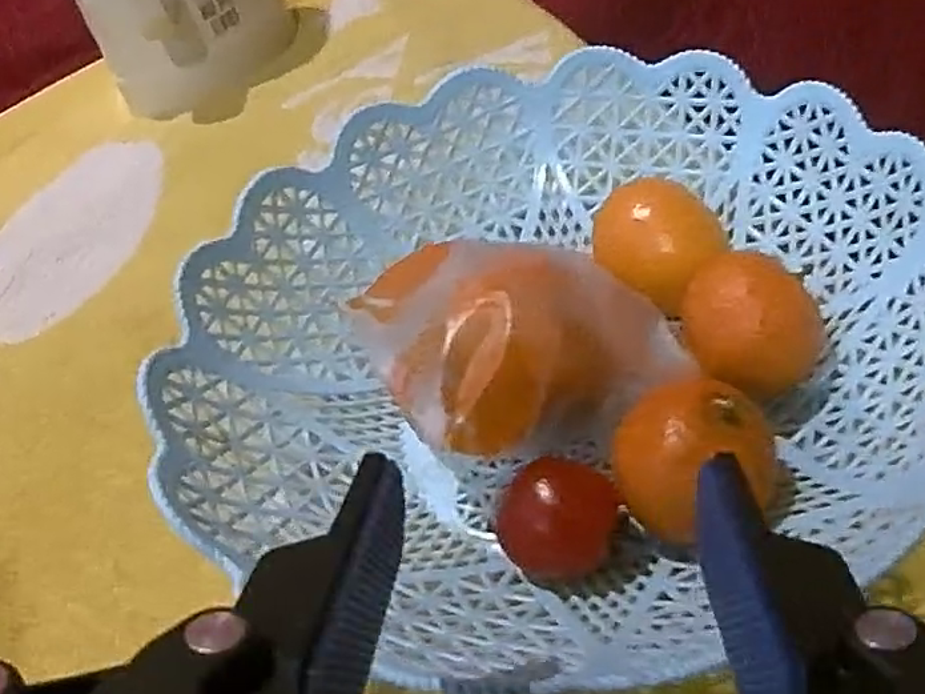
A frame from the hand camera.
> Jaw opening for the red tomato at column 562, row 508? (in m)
0.026 m wide.
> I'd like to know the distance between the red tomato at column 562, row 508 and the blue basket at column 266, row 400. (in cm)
~9.2 cm
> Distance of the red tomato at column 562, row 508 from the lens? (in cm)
Roughly 17.8 cm from the viewpoint.
